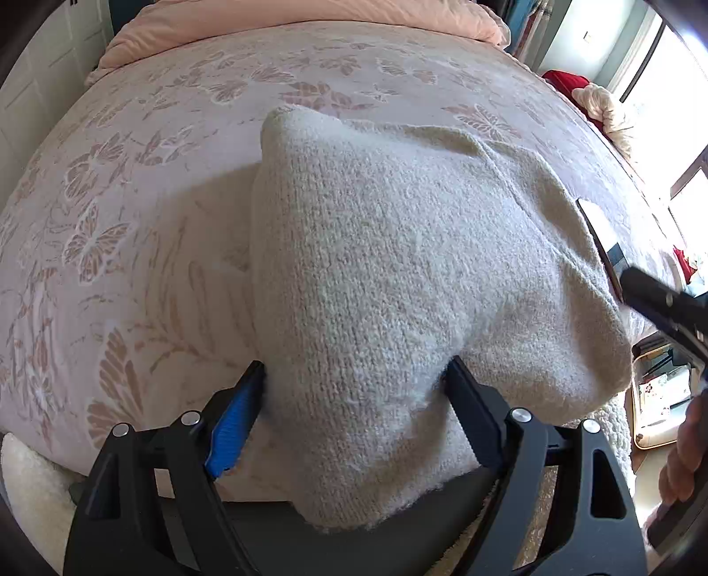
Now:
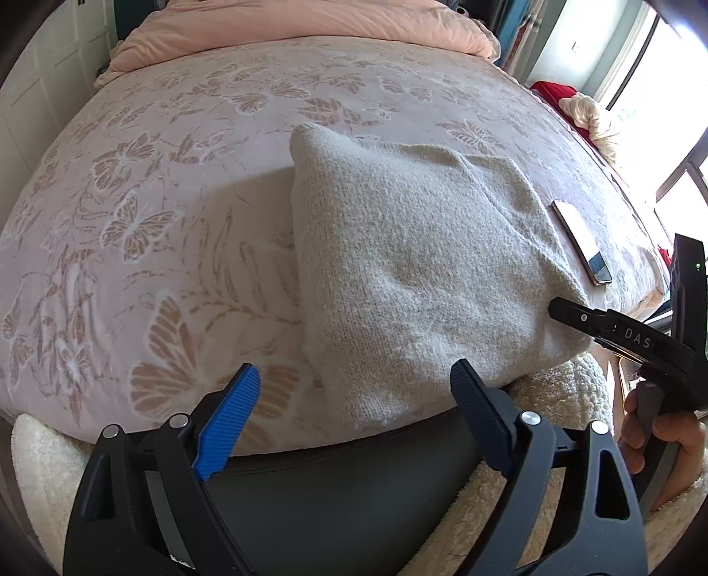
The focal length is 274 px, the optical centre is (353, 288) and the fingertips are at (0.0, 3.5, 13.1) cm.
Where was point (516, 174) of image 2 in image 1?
[546, 169]
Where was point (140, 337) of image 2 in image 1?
[92, 372]
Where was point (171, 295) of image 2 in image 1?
[117, 326]
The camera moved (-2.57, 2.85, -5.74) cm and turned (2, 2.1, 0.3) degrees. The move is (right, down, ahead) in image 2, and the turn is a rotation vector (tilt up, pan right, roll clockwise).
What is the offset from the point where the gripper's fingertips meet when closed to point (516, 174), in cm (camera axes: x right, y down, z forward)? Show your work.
In image 1: (546, 169)
Lens distortion: noticeable, but triangulation still works here
Corrected for the turn = (546, 169) rotated by (-2, -2.1, -0.3) degrees = (528, 182)
Shift in x = 528 - 516 = 12 px
Pixels from centre = 528 - 353 = 175 px
Depth = (focal length * move right - pixels from centre * move ahead) / shift = (274 * (-2.57) - 175 * (-5.74)) / 12 = (-704.18 - (-1004.5)) / 12 = 300.32 / 12 = 25.0 cm
Right of the camera ≈ 18.5 cm
Down from the camera ≈ -12.9 cm
Offset = (right, down, depth) - fingertips = (18.5, -12.9, 25.0) - (0.0, 3.5, 13.1) = (18.5, -16.4, 11.9) cm
Would the fingertips close on that exact spot? no
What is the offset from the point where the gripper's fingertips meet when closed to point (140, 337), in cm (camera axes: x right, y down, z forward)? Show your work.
In image 1: (92, 372)
Lens distortion: too large to triangulate
Estimated depth ≈ 17.5 cm
Right of the camera ≈ -17.9 cm
Down from the camera ≈ 4.2 cm
Offset = (right, down, depth) - fingertips = (-17.9, 4.2, 17.5) - (0.0, 3.5, 13.1) = (-17.9, 0.7, 4.4) cm
Would the fingertips close on that exact spot? no
